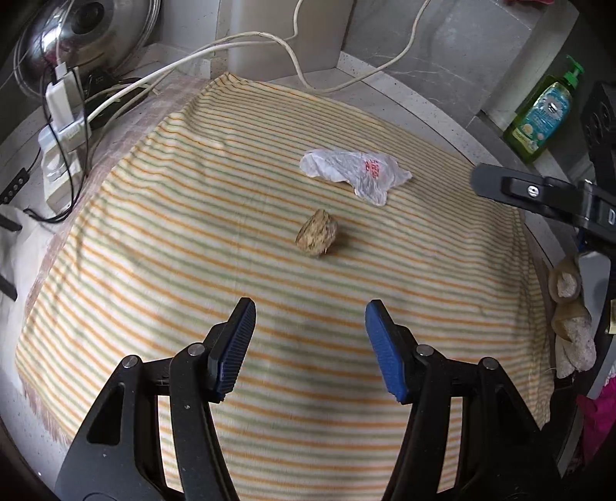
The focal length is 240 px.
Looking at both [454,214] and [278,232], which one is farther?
[454,214]

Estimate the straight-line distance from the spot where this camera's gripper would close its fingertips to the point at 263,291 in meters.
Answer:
0.041

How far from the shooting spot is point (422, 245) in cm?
21.3

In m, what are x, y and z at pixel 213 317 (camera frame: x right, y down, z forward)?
(-0.062, 0.047, 0.140)

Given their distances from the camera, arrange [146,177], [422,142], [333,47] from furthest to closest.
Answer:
[333,47], [422,142], [146,177]

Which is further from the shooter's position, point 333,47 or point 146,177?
point 333,47

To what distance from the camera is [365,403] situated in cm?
13.3

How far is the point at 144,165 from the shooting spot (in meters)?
0.178

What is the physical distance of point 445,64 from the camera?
0.952 ft

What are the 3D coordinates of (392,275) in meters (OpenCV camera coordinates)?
(0.070, 0.026, 0.188)

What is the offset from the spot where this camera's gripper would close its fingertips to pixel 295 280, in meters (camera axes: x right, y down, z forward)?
(-0.009, -0.009, 0.037)

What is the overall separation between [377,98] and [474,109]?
197mm

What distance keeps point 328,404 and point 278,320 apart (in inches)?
2.63

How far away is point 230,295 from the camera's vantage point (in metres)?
0.150

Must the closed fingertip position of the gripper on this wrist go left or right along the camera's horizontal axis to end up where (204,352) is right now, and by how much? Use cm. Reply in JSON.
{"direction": "left", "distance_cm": 3.7}

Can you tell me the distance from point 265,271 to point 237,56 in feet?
0.980

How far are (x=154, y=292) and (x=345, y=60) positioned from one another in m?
0.538

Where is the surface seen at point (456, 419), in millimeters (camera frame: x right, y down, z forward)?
(120, 142, 125)

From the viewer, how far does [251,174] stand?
0.204 meters

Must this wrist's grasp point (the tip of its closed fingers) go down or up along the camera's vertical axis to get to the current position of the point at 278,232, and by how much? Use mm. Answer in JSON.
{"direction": "up", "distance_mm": 44}

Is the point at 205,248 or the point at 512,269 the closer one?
the point at 205,248

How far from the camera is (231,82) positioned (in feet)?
0.877

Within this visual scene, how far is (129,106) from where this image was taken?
21.5cm

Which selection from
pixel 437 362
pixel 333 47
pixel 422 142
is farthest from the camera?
pixel 333 47

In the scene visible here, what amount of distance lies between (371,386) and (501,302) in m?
0.181

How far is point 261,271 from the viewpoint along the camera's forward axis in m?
0.164

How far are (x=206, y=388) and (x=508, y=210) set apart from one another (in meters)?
0.443
